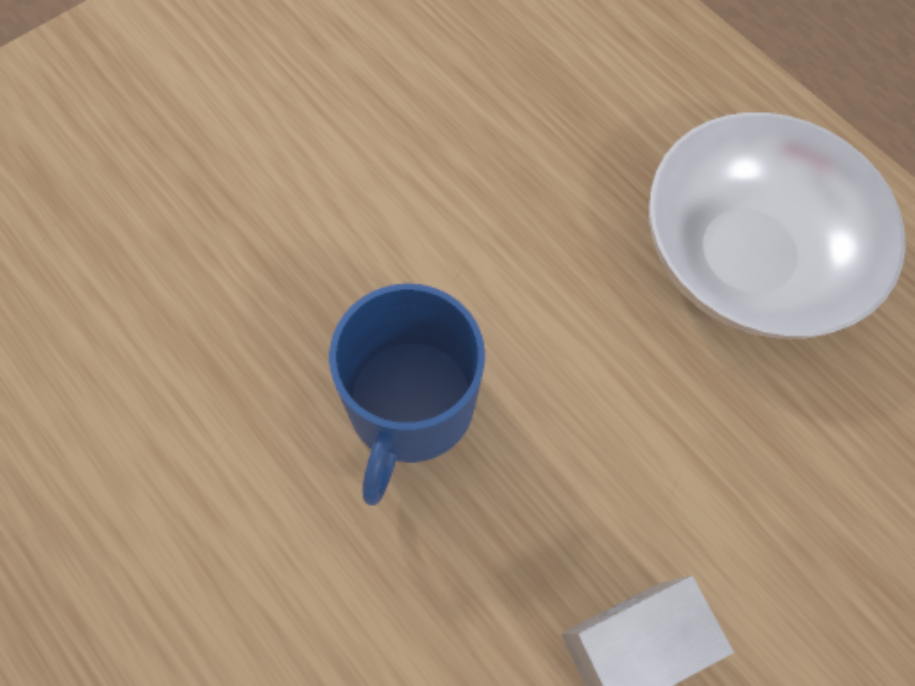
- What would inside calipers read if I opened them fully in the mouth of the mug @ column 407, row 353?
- approx. 8.4 centimeters
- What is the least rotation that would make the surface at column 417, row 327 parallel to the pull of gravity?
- approx. 1°
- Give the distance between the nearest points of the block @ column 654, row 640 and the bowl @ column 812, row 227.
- approx. 17.1 centimeters
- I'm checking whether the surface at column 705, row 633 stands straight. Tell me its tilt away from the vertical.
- approx. 90°
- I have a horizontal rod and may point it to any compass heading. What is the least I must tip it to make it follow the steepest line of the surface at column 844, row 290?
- approx. 44°
